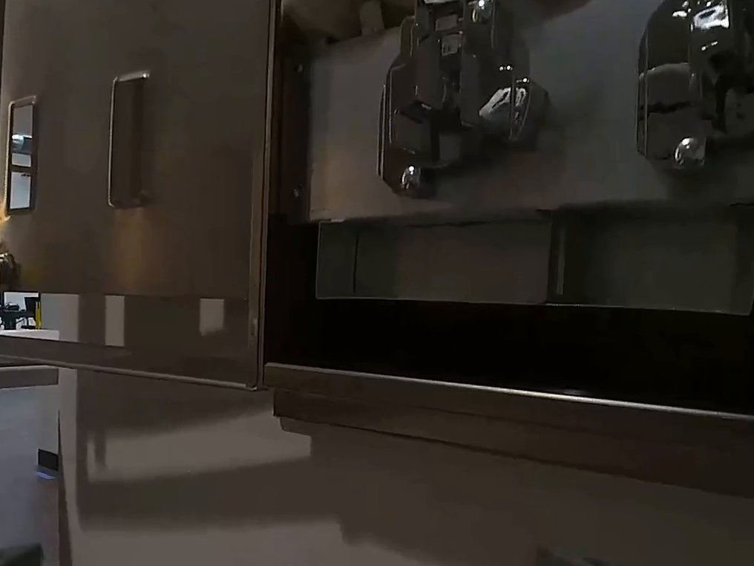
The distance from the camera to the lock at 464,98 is 31.6 centimetres.
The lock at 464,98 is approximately 6.9 centimetres in width.
